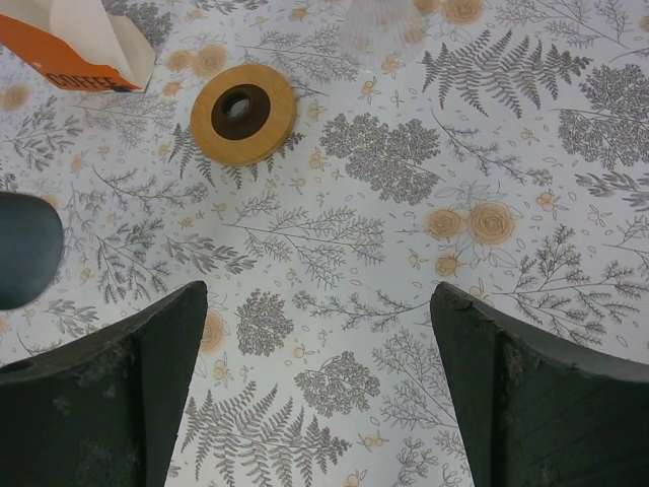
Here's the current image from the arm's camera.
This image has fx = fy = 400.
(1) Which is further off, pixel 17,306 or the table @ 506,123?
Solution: the table @ 506,123
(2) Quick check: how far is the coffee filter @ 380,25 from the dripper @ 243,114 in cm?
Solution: 17.9 cm
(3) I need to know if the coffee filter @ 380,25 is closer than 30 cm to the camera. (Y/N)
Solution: N
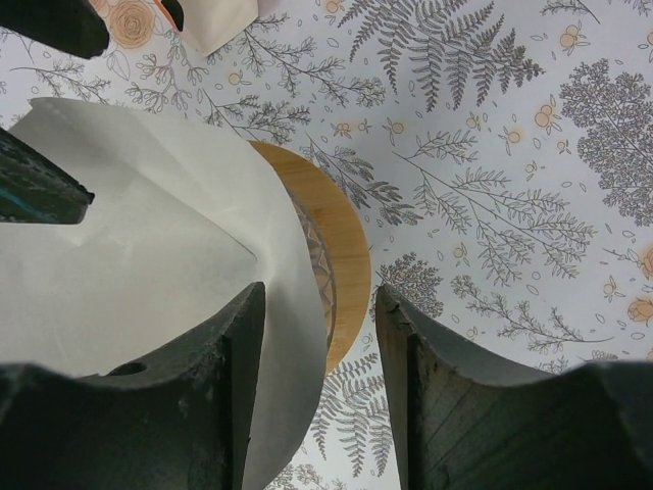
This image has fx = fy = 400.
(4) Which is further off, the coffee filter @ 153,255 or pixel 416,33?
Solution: pixel 416,33
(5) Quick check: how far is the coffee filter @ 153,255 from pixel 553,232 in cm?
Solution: 28.7 cm
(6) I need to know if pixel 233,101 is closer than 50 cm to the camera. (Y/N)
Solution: Y
